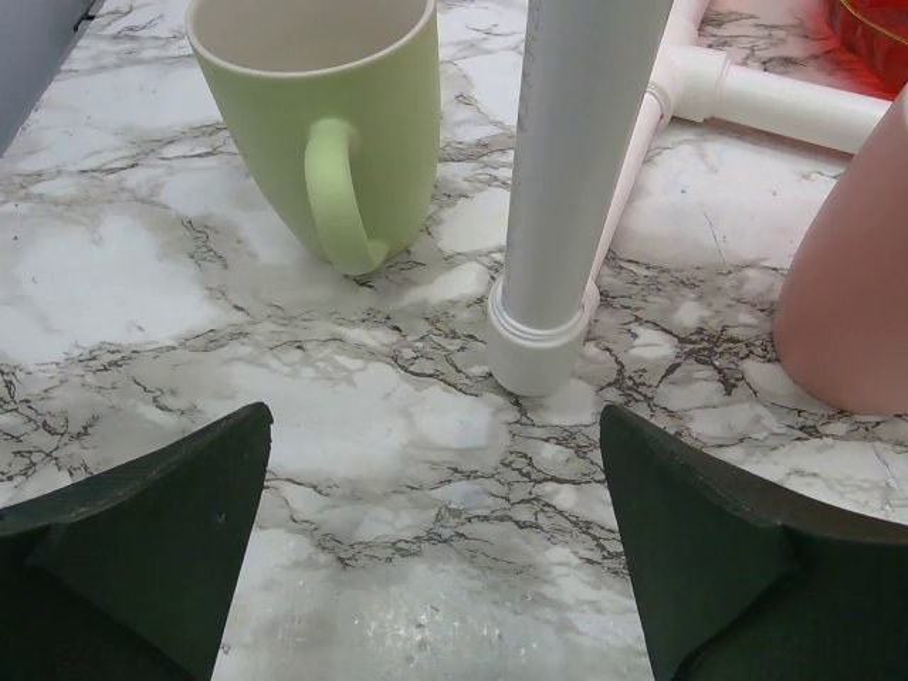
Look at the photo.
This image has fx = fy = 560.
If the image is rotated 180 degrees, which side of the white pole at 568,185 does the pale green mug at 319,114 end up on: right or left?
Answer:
right
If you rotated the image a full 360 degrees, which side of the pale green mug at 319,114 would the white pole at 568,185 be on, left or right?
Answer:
right
